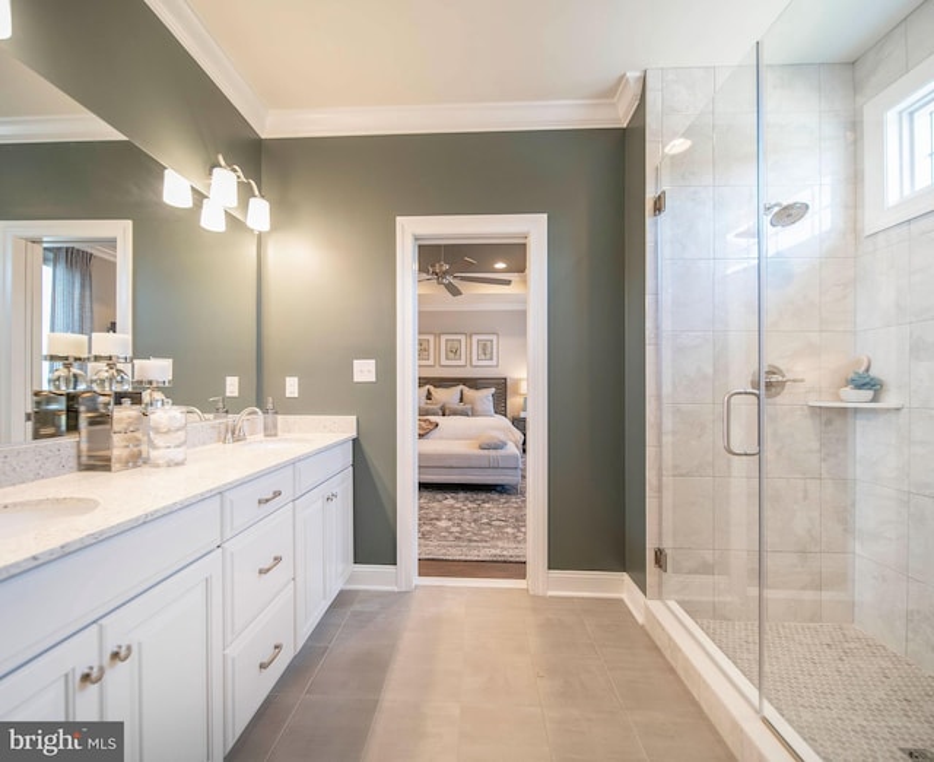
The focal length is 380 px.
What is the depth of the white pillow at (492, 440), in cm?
382.3
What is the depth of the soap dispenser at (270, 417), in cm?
207.2
